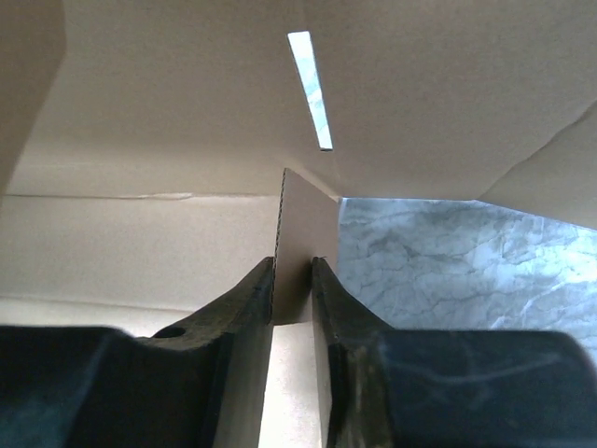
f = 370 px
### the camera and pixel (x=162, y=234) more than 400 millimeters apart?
Nope.

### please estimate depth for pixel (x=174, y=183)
186 millimeters from the camera.

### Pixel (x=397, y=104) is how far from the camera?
Maybe 111 millimeters.

